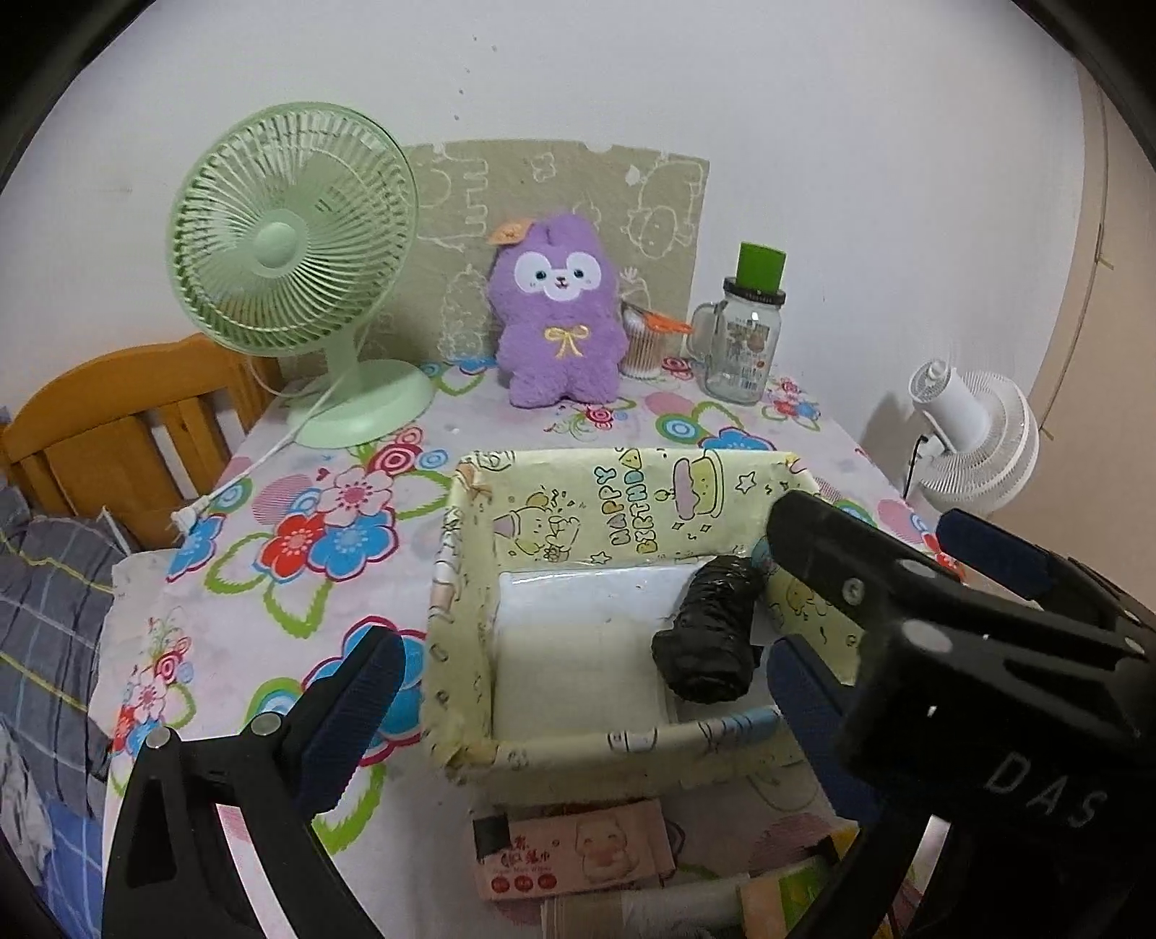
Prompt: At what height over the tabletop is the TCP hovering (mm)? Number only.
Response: 118

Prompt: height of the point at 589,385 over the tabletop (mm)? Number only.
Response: 23

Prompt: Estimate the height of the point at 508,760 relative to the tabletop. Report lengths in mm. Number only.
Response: 100

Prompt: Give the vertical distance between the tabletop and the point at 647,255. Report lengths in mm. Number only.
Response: 140

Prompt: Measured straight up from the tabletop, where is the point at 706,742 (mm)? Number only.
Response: 98

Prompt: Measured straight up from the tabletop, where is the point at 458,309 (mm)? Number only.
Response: 68

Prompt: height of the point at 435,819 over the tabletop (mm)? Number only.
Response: 0

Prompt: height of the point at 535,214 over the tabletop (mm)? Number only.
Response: 187

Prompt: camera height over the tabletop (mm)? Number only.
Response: 231

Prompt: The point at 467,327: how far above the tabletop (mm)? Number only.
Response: 43

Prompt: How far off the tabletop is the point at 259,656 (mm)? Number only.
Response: 0

